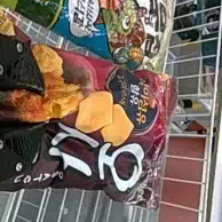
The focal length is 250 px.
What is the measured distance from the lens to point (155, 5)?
0.968 ft

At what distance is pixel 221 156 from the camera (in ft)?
3.163

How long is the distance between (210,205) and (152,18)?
81.4 centimetres

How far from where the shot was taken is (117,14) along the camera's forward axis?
9.69 inches

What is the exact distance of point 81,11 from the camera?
219mm

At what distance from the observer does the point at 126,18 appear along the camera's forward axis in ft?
0.837

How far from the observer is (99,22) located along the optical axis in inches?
9.21

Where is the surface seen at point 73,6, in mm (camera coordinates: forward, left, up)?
(213, 32, 90)

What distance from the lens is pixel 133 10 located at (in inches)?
10.33

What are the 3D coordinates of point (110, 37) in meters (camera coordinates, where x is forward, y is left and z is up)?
(0.246, 0.000, 0.073)

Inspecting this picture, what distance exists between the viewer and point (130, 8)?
10.17 inches

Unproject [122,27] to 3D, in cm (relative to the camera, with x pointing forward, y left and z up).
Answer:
(25.2, -1.1, 8.5)

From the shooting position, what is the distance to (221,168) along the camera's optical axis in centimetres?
95.5
